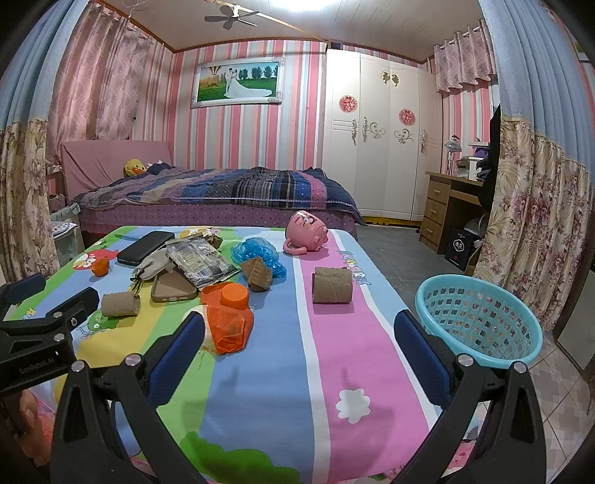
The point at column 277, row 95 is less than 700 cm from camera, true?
yep
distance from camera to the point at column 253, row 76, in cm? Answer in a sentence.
The z-distance from the camera to the point at column 253, row 76 is 257.4 cm.
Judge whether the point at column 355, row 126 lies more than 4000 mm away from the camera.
nope
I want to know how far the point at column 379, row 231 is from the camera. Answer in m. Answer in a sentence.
The estimated depth of the point at column 379, row 231 from the camera is 2.413 m.
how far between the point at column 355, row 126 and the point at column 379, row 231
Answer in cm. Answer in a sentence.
The point at column 355, row 126 and the point at column 379, row 231 sit about 123.9 cm from each other.
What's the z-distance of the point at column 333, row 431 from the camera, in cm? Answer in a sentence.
The z-distance from the camera to the point at column 333, row 431 is 14.5 cm.
